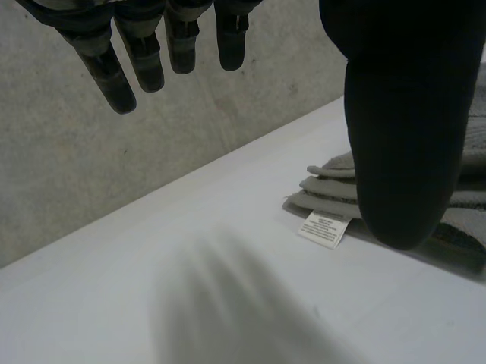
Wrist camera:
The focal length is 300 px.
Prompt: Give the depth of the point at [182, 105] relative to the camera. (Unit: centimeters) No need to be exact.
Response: 64

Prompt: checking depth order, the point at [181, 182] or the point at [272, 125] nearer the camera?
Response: point at [181, 182]

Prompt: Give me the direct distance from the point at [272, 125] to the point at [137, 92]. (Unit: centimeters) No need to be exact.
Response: 31

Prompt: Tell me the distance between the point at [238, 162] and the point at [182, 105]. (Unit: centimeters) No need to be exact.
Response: 18

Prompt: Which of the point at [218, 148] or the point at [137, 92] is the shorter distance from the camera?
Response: point at [137, 92]

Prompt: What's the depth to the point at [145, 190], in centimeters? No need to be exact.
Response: 64

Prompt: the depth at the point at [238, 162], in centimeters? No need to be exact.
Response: 60

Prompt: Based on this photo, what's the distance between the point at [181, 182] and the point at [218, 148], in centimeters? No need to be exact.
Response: 12

